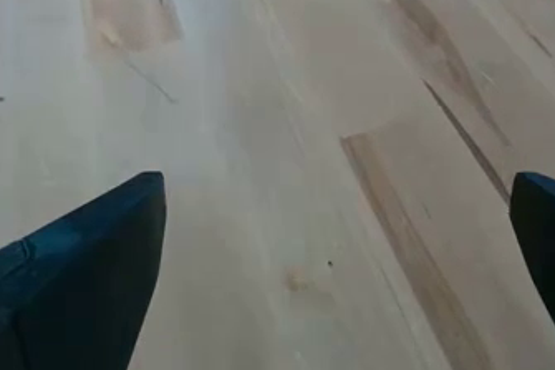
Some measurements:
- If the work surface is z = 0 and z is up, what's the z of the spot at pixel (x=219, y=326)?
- It's 0.0 in up.
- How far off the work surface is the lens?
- The camera is at 6.6 in.
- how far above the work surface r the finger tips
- The drop is 2.8 in.
